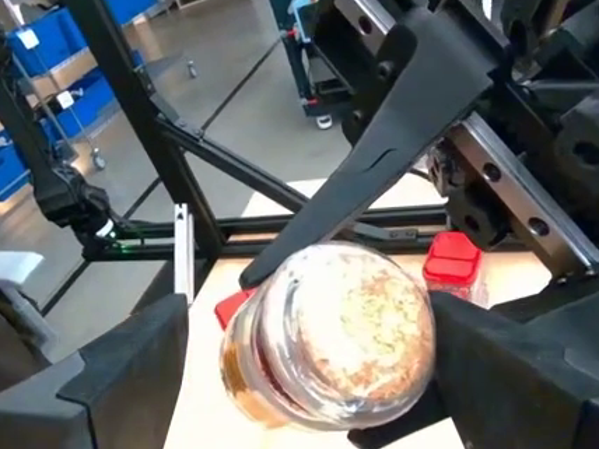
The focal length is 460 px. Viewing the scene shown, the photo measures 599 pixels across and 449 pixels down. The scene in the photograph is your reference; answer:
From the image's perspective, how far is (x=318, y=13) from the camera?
16.4cm

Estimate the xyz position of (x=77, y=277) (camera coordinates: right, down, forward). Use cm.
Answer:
(-118.5, 28.4, 230.3)

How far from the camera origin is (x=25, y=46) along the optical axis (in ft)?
9.659

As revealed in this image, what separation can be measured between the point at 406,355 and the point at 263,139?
289.8cm

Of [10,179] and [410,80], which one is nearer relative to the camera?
[410,80]

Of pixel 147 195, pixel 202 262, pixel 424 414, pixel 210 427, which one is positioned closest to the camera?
pixel 424 414

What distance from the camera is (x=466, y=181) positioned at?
5.87 inches

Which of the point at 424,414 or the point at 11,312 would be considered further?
the point at 11,312

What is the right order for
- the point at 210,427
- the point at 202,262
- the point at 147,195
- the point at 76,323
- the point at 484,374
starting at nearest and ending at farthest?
1. the point at 484,374
2. the point at 210,427
3. the point at 202,262
4. the point at 76,323
5. the point at 147,195

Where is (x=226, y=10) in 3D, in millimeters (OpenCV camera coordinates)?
(-889, -2557, 5347)

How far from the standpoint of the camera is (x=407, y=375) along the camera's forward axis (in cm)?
9.0

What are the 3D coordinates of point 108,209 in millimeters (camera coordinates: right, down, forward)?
(-331, -27, 753)

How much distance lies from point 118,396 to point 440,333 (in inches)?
2.59

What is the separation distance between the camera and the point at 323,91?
2.726m

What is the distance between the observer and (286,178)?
96.12 inches

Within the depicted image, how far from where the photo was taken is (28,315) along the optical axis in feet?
3.716

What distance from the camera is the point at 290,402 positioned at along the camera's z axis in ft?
0.300

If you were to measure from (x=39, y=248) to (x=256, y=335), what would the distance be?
10.069ft

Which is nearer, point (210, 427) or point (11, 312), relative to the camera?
point (210, 427)

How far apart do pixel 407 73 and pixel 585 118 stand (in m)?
0.044

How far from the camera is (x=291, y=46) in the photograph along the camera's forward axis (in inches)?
102.02

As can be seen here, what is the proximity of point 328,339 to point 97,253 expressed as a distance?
0.754 meters

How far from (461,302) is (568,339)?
0.097ft
